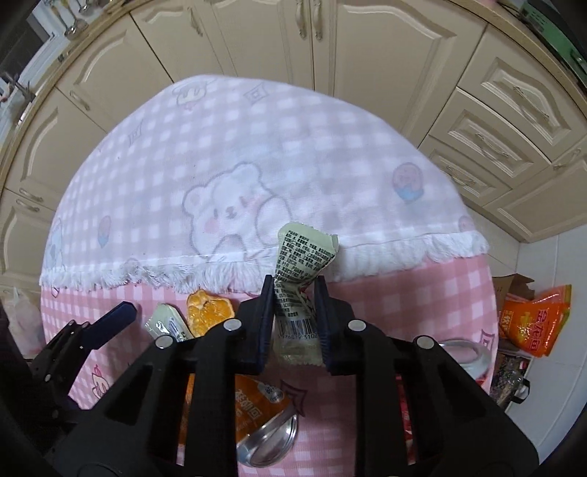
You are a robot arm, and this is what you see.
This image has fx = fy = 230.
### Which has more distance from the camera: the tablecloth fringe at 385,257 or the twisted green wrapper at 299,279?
the tablecloth fringe

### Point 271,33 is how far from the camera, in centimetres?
48.6 cm

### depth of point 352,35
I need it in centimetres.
40.5 cm

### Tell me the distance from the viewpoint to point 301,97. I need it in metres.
0.176 m

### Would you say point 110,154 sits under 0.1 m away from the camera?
no

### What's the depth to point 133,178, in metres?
0.175 m

